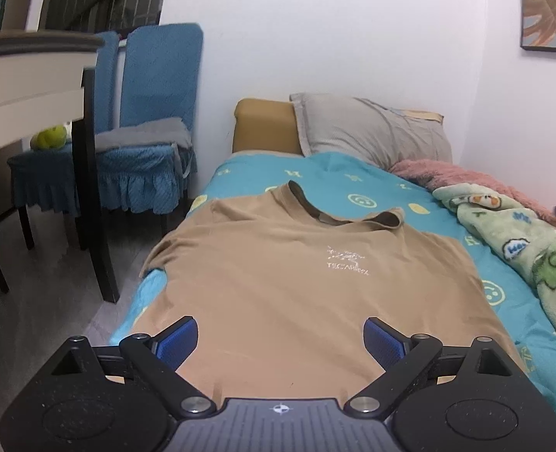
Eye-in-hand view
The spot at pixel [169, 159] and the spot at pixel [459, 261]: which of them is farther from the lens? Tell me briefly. Probably the spot at pixel [169, 159].
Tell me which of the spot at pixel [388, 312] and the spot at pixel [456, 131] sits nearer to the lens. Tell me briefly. Should be the spot at pixel [388, 312].
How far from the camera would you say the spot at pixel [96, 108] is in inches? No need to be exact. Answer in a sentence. That's 41 inches.
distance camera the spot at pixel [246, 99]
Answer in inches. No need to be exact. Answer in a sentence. It's about 43 inches away.
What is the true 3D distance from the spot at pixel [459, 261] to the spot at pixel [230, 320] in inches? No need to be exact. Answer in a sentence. It's about 16 inches.
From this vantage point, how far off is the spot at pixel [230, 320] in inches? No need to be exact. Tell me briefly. 11 inches, roughly.
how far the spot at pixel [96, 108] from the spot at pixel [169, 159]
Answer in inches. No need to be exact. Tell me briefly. 24 inches or so.
